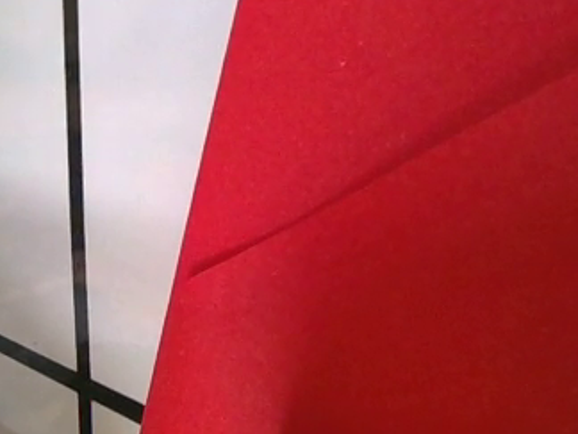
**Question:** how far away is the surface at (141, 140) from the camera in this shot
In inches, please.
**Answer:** 4.1 in

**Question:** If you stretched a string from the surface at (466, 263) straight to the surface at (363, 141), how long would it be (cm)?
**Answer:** 1.7 cm

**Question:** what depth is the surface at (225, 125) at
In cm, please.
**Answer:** 9.0 cm

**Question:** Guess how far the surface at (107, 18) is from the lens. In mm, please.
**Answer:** 105 mm

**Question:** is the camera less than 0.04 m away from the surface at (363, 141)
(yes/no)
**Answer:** no

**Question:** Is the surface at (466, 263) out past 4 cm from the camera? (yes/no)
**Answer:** yes

